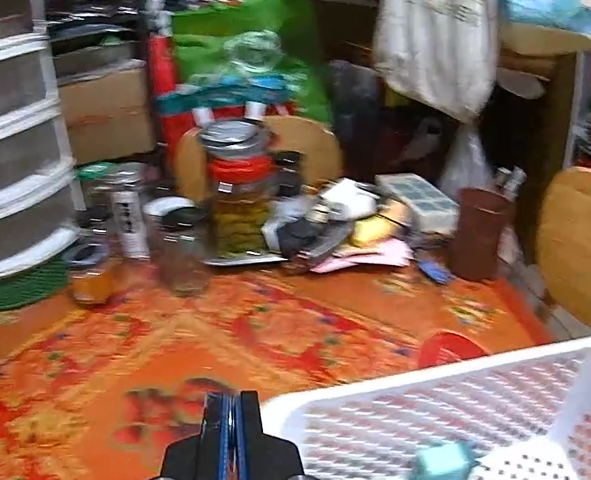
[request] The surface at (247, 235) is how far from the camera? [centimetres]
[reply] 62.4 cm
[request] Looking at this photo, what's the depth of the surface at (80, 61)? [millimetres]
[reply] 816 mm
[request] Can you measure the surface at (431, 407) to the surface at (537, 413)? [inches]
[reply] 5.3 in
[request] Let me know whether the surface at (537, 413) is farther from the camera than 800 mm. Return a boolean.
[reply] false
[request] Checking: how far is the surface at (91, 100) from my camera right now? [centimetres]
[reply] 86.6 cm
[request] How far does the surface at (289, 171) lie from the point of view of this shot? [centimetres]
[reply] 71.8 cm
